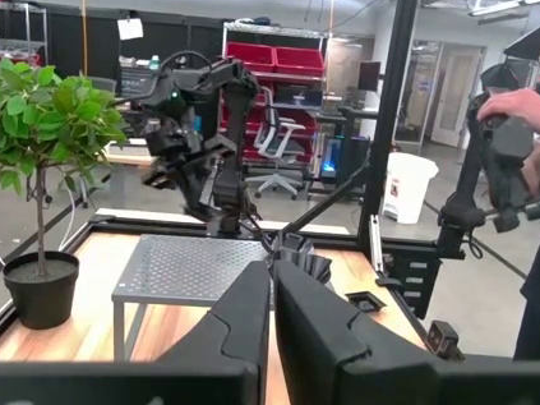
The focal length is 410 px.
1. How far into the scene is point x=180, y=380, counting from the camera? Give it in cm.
3.6 centimeters
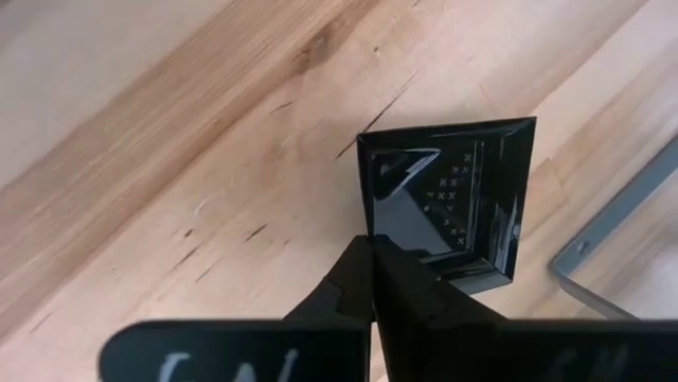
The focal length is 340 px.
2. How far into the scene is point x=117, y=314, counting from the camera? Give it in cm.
9.5 centimeters
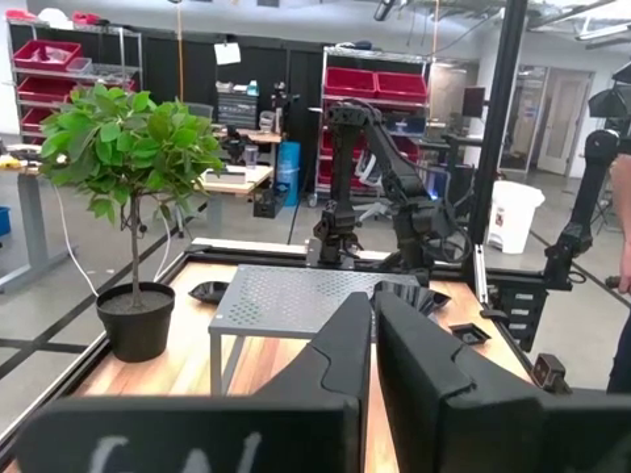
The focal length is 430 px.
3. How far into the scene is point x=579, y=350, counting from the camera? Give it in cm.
241.7 centimeters
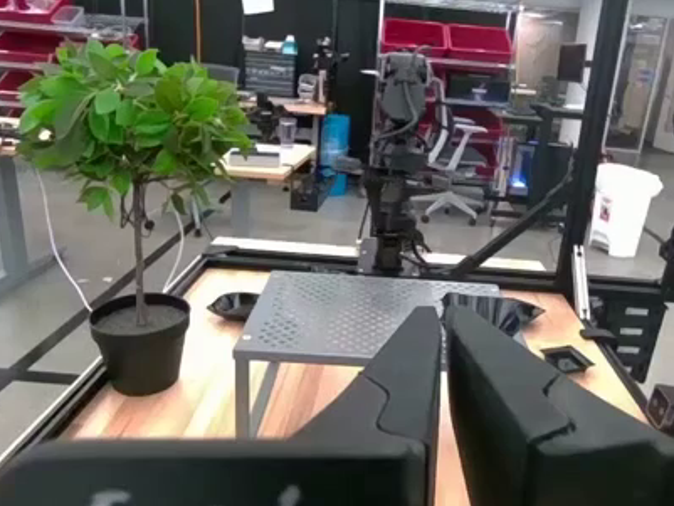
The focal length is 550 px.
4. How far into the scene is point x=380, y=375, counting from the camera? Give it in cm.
7.5 centimeters
